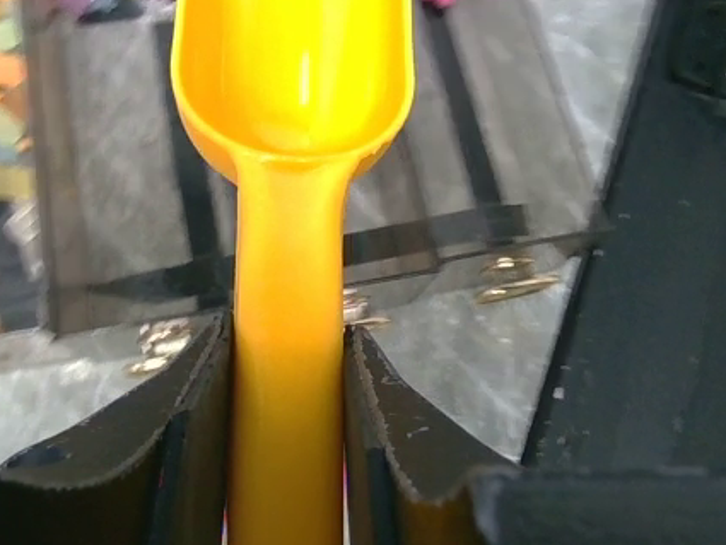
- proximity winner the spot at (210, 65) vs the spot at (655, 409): The spot at (210, 65)
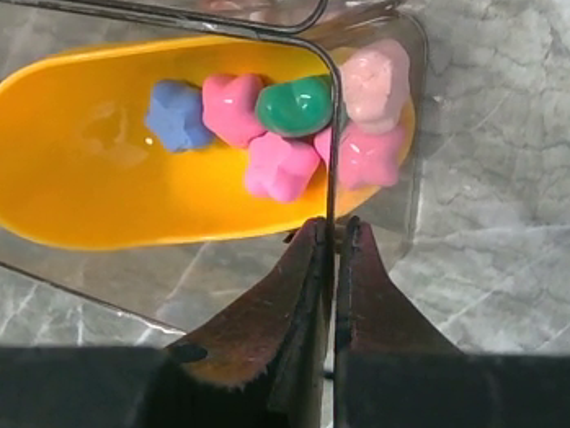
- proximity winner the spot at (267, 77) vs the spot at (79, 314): The spot at (267, 77)
